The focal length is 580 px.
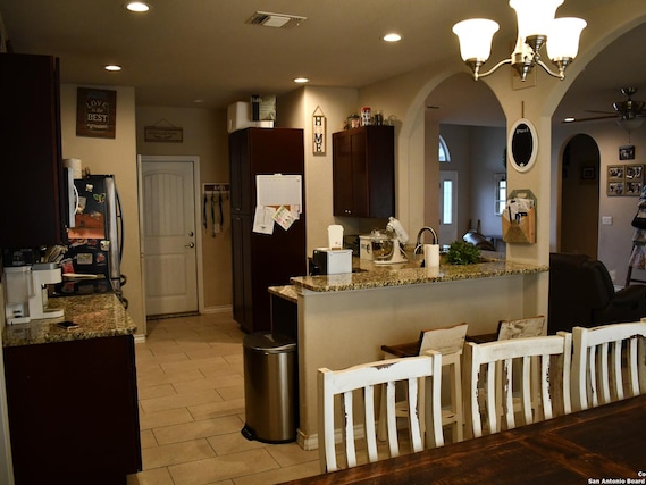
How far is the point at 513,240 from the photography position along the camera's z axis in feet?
13.6

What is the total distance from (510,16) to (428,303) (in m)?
1.88

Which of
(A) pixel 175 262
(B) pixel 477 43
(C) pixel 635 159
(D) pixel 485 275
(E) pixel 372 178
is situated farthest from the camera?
(C) pixel 635 159

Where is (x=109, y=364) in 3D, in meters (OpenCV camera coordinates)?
(-1.03, 0.59, 2.80)

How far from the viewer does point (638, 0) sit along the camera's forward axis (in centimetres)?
321

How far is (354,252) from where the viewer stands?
5.86 metres

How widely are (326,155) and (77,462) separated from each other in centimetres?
405

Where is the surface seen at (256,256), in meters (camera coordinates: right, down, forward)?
(-0.68, 0.14, 5.89)

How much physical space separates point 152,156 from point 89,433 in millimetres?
4784

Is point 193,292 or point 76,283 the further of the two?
point 193,292

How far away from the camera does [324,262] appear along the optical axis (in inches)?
151

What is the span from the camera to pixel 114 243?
5.43 metres

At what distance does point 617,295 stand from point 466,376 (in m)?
3.65

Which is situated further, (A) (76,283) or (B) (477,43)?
(A) (76,283)

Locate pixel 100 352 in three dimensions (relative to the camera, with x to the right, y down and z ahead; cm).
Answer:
(-107, 53, 277)

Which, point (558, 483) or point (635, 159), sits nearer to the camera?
point (558, 483)

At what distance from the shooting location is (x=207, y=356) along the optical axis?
551 cm

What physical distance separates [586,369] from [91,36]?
3674 mm

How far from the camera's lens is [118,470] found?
2845 mm

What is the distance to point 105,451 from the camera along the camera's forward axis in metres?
2.82

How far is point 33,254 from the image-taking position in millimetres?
3119

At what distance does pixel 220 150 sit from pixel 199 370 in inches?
129

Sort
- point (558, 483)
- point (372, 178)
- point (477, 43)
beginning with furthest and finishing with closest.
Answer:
point (372, 178) → point (477, 43) → point (558, 483)
